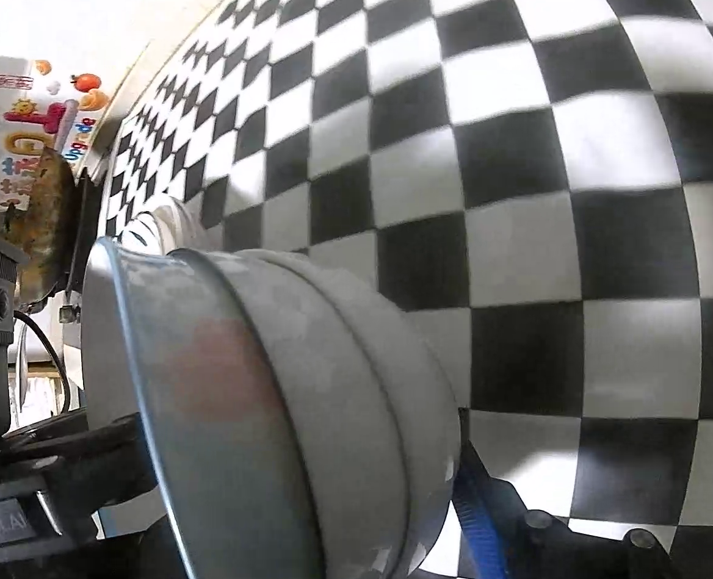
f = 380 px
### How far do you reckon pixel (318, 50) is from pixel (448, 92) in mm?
Around 106 mm, point to point.

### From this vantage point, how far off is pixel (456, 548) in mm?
Roughly 117 mm from the viewpoint.

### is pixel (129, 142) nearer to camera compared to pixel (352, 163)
nope

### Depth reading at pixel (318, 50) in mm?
Roughly 197 mm from the viewpoint.

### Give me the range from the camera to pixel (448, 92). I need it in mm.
139 mm or so.

